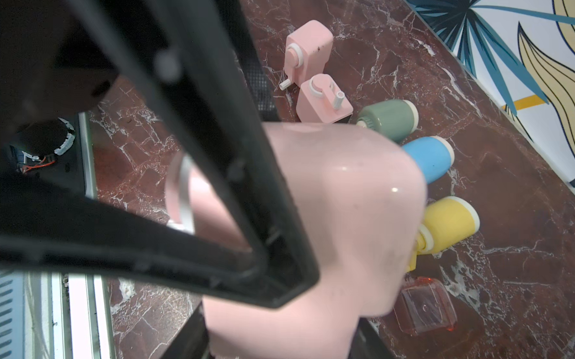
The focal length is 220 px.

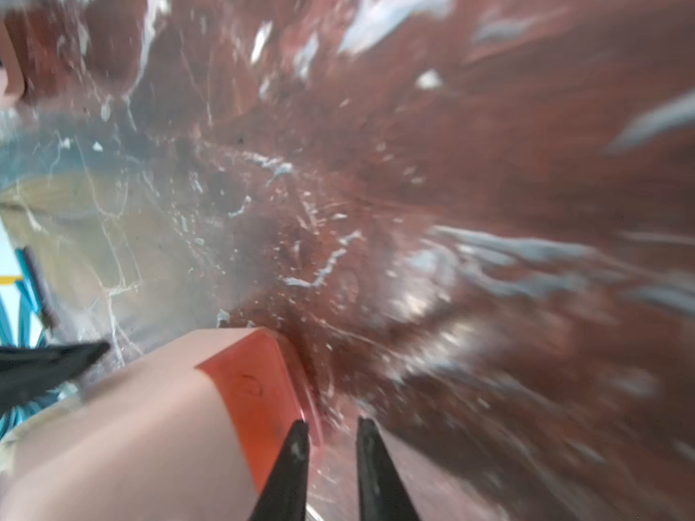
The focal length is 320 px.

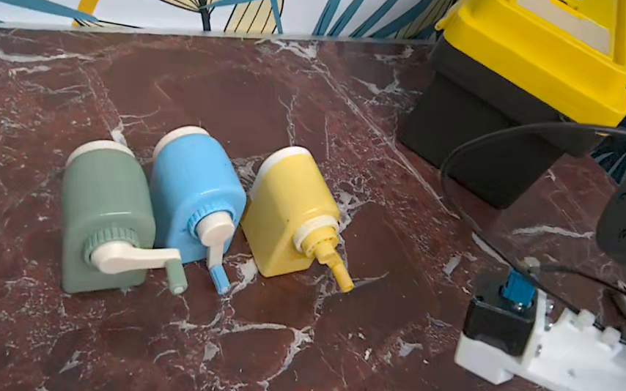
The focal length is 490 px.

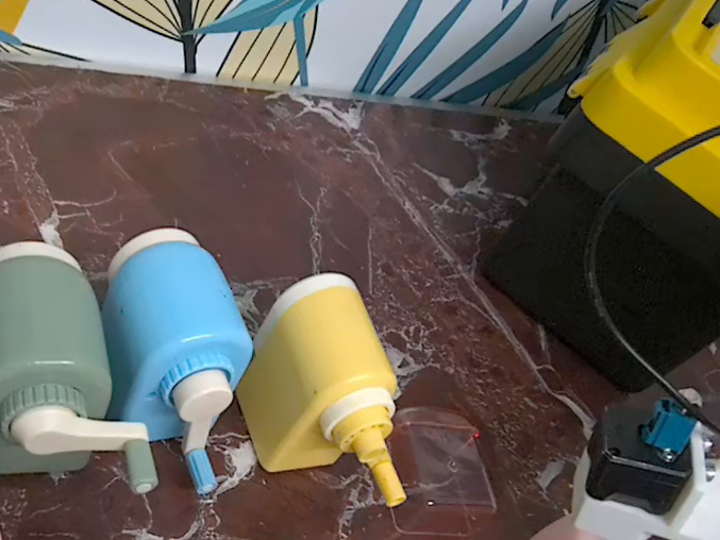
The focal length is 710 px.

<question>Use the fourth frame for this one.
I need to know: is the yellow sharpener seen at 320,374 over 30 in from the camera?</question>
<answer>No.</answer>
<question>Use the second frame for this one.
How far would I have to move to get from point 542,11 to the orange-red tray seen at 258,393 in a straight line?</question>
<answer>Approx. 4.3 in.</answer>
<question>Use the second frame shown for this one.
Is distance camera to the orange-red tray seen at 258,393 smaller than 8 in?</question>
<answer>Yes.</answer>
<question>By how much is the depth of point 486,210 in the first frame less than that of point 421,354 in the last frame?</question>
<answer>5.2 in.</answer>
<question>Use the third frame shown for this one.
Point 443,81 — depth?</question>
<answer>Approx. 20.6 in.</answer>
